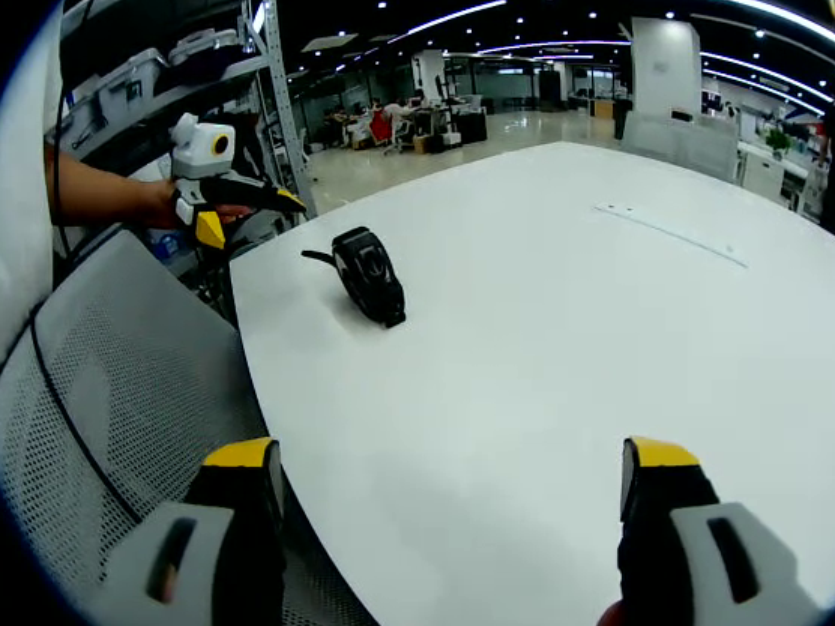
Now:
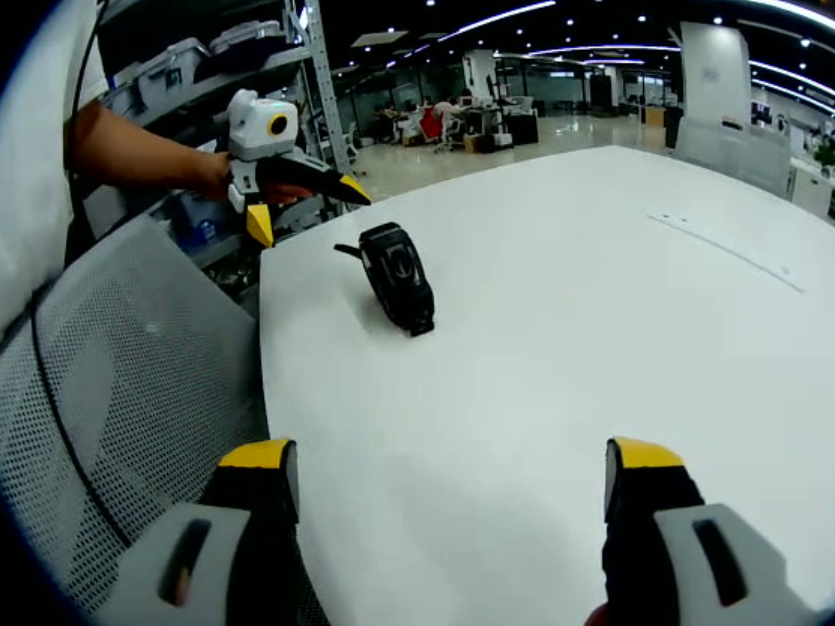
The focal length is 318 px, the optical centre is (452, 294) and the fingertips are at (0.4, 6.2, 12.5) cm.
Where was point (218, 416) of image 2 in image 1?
[210, 423]
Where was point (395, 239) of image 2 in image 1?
[366, 242]
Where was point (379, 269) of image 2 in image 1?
[353, 269]
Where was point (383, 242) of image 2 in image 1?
[355, 245]
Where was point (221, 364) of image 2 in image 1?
[206, 371]
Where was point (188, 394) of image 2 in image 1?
[183, 400]
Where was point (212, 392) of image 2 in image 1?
[204, 397]
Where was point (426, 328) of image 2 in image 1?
[399, 320]
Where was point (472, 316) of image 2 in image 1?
[439, 311]
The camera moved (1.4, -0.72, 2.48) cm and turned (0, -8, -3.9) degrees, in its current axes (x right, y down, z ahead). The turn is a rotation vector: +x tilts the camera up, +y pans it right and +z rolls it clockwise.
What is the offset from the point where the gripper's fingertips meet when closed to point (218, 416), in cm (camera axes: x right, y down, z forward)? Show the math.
Match in image 1: (210, 423)
Lens distortion: large, but it has little effect on this depth
Without the rotation = (210, 423) rotated by (0, 8, 3.9) degrees = (267, 398)
Disparity in x = 267 - 218 = 49 px
Pixels from centre = 267 - 452 = -185 px
Depth = (focal length · move right - pixels from centre · move ahead) / disparity = (318 · 1.4 - (-185) · 2.48) / 49 = (445.2 - (-458.8)) / 49 = 904 / 49 = 18.4 cm
Right of the camera ≈ -18.2 cm
Down from the camera ≈ 9.5 cm
Offset = (right, down, depth) - fingertips = (-18.2, 9.5, 18.4) - (0.4, 6.2, 12.5) = (-18.6, 3.3, 5.9) cm
Between the fingers? no
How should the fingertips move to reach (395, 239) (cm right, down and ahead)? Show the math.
Match in image 1: (366, 242)
Lens distortion: too large to triangulate
Estimated depth ≈ 28.3 cm
Right of the camera ≈ -5.2 cm
Down from the camera ≈ -5.0 cm
Offset = (right, down, depth) - fingertips = (-5.2, -5.0, 28.3) - (0.4, 6.2, 12.5) = (-5.6, -11.2, 15.8) cm
Between the fingers? no
